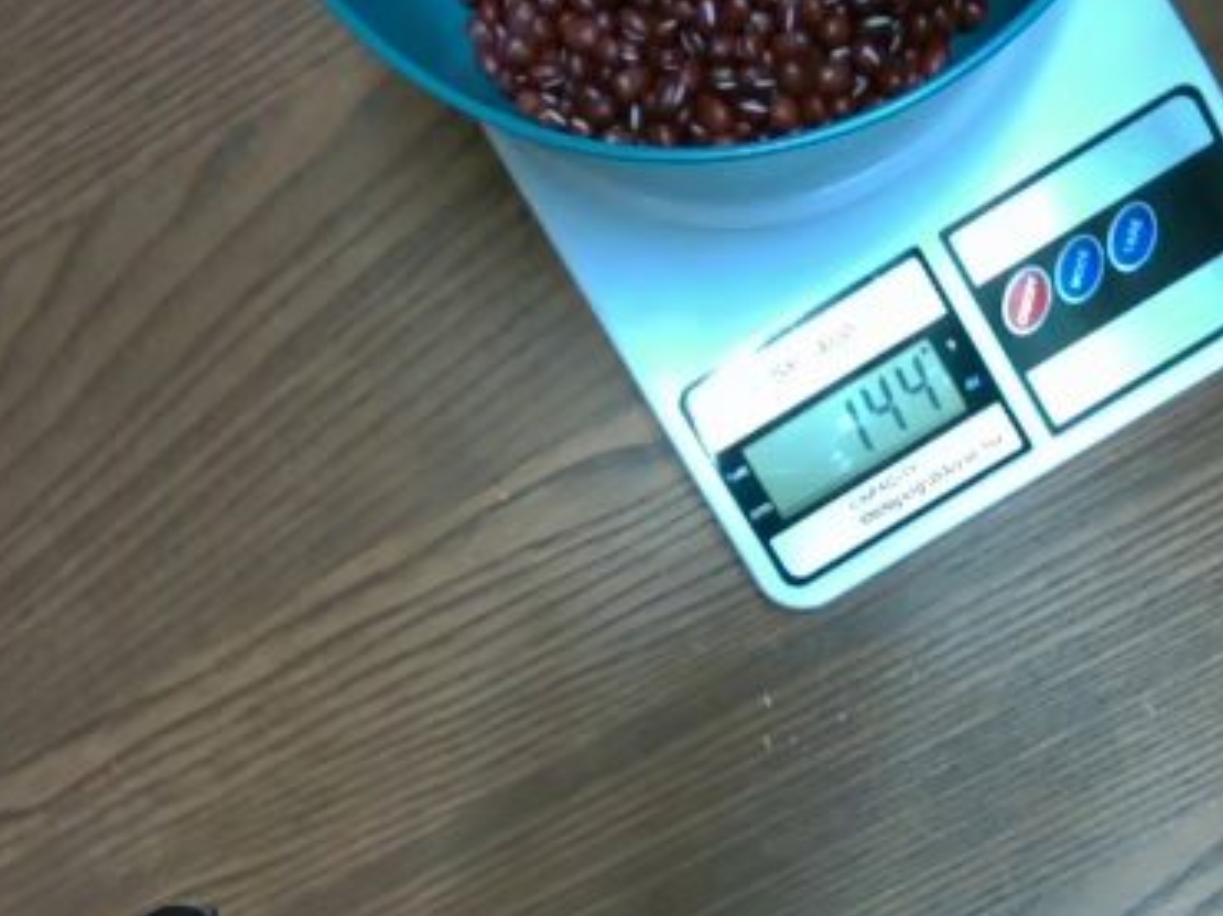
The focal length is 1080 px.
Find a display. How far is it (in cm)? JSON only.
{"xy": [864, 424], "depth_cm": 25.9}
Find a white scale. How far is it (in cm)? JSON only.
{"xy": [887, 345], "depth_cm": 25.6}
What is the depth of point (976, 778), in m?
0.28
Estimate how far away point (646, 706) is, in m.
0.28
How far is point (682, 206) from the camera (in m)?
0.25
